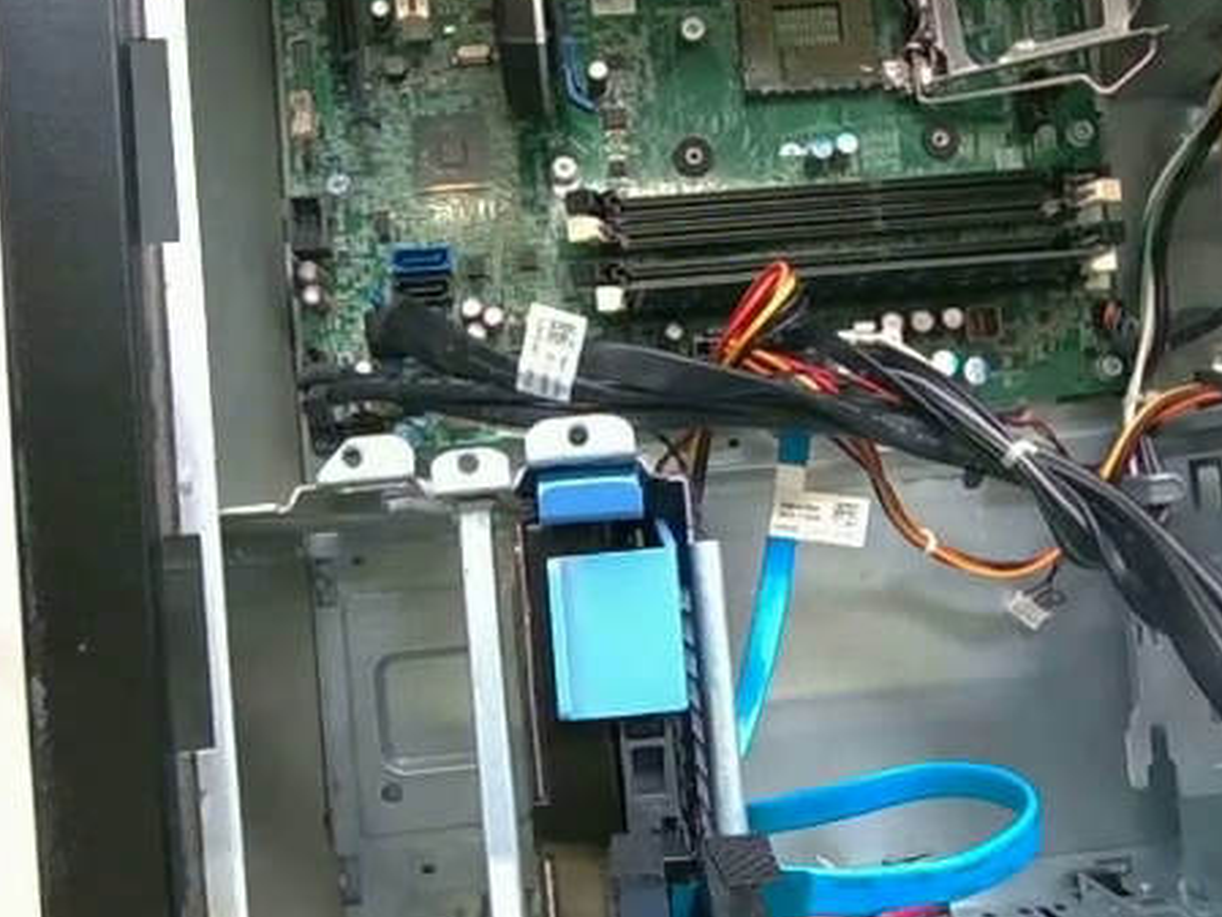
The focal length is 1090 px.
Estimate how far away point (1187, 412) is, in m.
0.288
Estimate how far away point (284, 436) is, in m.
0.296
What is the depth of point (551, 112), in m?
0.306
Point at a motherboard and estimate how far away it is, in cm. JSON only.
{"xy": [600, 53], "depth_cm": 32.1}
